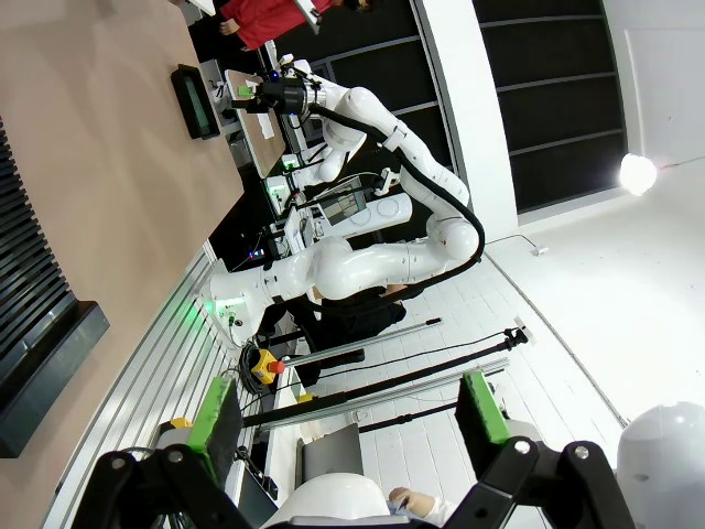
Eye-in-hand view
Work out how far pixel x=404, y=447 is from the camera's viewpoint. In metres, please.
about 2.95 m

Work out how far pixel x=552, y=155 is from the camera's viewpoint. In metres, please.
about 4.95 m

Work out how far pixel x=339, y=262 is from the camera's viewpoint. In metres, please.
about 0.98 m

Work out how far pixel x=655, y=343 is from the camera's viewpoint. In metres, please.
about 2.77 m

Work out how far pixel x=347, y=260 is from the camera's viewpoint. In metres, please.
about 0.98 m

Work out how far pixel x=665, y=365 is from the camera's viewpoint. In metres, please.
about 2.54 m

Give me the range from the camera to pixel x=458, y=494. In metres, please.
about 2.43 m

